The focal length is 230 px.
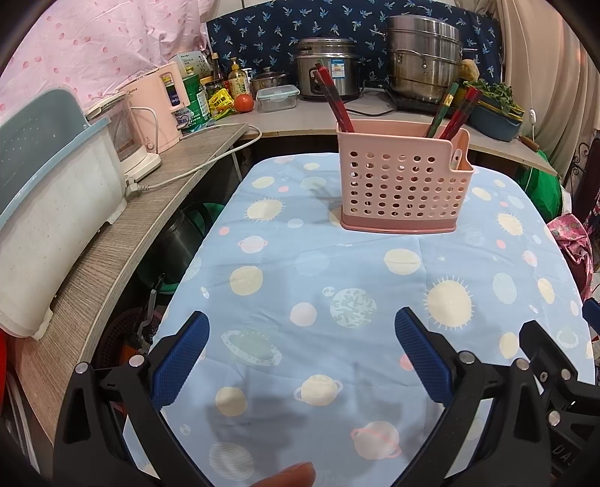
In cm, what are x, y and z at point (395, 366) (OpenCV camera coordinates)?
(9.4, 12.3, 19.1)

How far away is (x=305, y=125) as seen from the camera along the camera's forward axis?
0.561 metres

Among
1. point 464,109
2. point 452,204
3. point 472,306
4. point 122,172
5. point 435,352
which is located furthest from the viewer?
point 122,172

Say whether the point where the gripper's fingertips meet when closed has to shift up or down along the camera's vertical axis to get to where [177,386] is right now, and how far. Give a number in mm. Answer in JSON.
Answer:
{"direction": "down", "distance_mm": 21}

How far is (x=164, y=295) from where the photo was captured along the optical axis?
49.0 centimetres

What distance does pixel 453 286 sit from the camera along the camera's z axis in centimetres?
23.6

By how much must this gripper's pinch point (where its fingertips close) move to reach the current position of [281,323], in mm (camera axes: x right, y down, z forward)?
(-21, 54, 113)

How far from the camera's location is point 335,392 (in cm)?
18.4

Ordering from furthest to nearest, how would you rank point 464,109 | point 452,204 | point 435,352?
point 452,204, point 464,109, point 435,352

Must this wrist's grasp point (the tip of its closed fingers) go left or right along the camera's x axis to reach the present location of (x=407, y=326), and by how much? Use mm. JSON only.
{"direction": "right", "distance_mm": 47}

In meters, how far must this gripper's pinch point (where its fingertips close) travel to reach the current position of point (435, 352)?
0.081

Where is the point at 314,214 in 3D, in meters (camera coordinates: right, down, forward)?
(0.022, -0.045, 0.361)

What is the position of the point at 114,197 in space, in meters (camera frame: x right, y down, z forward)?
(-0.325, -0.080, 0.301)

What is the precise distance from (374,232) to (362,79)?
3.213 ft

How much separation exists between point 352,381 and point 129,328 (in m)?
0.583

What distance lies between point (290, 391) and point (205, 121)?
797 mm

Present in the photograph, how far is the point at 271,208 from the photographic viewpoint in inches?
15.25

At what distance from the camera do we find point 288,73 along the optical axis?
82.4 cm

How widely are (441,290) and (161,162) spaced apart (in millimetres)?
613

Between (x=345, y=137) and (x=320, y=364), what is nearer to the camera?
(x=320, y=364)

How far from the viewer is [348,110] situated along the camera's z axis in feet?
1.980

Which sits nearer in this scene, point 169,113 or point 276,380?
point 276,380

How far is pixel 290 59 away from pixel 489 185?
3.304 ft

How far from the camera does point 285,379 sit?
19.9cm

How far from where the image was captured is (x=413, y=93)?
22.99 inches

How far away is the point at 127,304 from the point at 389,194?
68.7cm
